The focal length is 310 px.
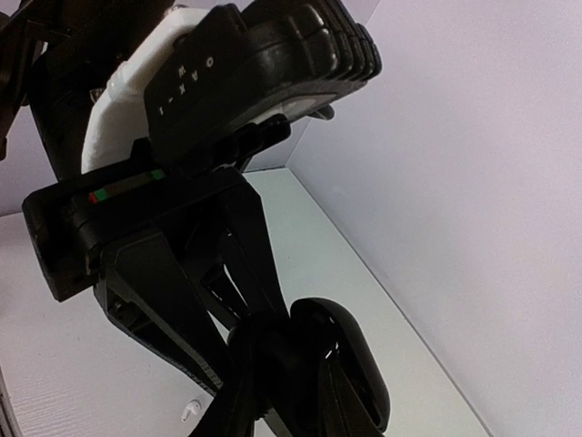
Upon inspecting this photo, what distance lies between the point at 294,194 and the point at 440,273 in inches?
15.03

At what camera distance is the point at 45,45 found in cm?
10.3

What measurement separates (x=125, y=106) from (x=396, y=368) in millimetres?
613

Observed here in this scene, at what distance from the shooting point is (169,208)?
4.01 inches

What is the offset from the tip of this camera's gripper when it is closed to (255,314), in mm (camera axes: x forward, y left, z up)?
(16, 10, 18)

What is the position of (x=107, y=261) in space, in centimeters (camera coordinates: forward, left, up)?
(8.3, 5.3, -1.3)

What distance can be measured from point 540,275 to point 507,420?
0.367m

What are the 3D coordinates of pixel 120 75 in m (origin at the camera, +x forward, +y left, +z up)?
(0.064, 0.040, 0.035)

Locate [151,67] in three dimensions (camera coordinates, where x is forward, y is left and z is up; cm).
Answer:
(6.2, 3.1, 3.5)

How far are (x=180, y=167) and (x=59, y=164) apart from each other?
0.089 meters

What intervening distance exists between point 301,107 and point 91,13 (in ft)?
0.348

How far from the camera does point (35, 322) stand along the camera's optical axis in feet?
1.047

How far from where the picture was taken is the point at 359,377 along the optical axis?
0.319 ft

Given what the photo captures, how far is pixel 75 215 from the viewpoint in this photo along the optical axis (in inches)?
3.24

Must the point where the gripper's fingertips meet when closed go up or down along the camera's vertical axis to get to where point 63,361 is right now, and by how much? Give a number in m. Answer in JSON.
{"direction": "down", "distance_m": 0.135}

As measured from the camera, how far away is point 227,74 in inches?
1.90

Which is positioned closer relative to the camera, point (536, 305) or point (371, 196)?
point (536, 305)

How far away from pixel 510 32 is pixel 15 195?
874 mm

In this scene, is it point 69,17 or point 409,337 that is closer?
point 69,17

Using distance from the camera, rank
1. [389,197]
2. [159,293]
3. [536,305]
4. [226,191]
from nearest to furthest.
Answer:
[159,293] < [226,191] < [536,305] < [389,197]

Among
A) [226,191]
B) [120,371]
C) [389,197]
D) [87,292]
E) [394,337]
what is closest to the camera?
[226,191]

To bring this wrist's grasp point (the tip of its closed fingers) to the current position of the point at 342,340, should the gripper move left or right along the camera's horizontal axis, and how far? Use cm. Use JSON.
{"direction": "right", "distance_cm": 2.0}

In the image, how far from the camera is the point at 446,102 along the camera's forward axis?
495 mm

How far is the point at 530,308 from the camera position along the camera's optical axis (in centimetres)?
44.2

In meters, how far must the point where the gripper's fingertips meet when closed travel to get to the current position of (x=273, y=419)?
0.018

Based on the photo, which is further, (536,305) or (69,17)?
(536,305)

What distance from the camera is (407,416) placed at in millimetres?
465
